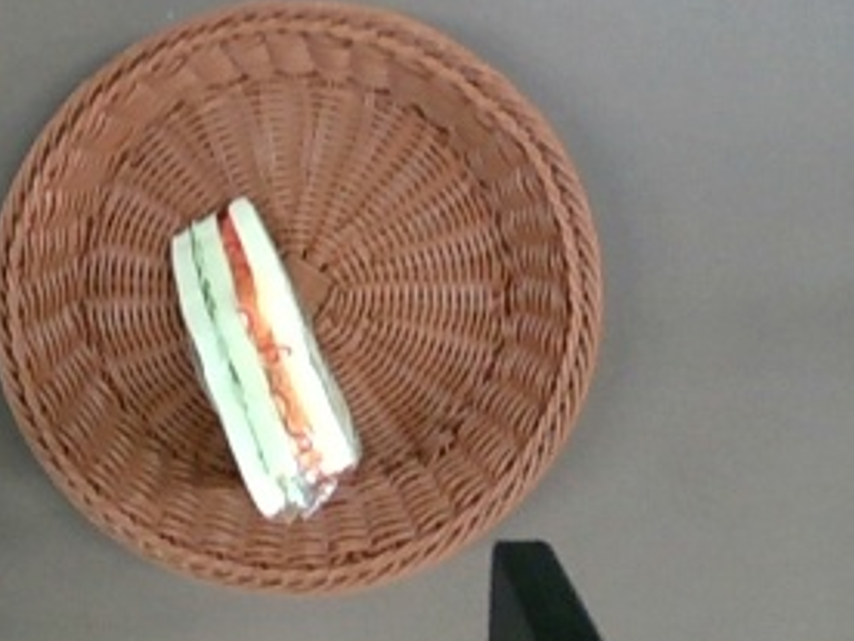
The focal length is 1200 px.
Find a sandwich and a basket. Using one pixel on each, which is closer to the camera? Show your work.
Sandwich: at (267, 363), depth ≈ 53.7 cm
Basket: at (447, 178), depth ≈ 61.0 cm
Comparison: 53.7 < 61.0
Answer: sandwich
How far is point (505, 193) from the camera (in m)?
0.600
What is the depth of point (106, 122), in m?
0.579
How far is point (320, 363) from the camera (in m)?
0.545
